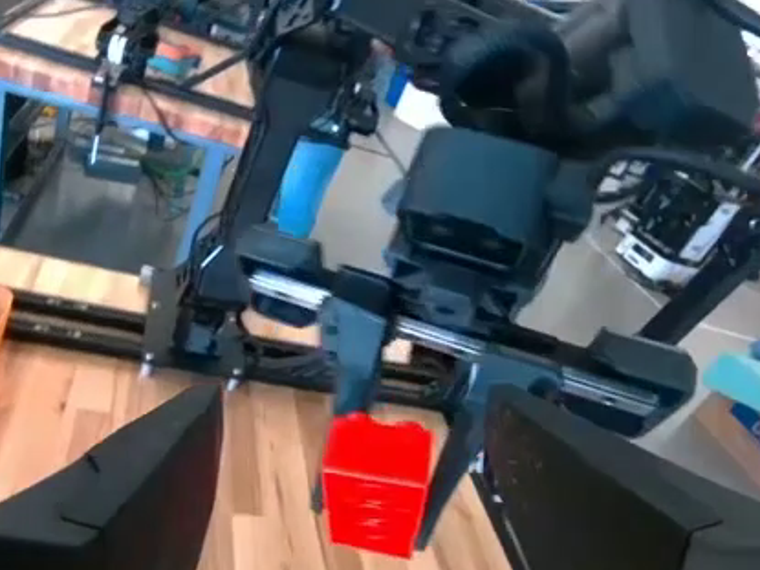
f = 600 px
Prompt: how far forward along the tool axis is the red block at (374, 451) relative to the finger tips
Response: roughly 62mm

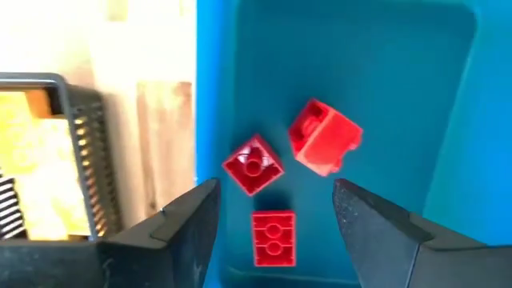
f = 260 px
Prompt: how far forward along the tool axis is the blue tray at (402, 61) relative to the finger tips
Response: roughly 97mm

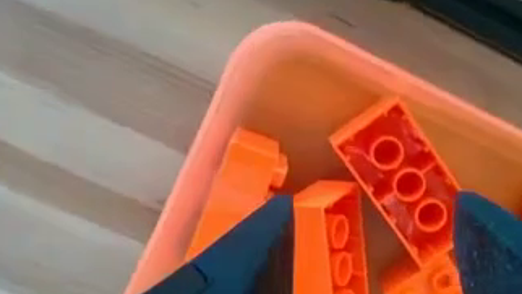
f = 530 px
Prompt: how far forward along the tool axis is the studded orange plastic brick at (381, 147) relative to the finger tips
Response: roughly 99mm

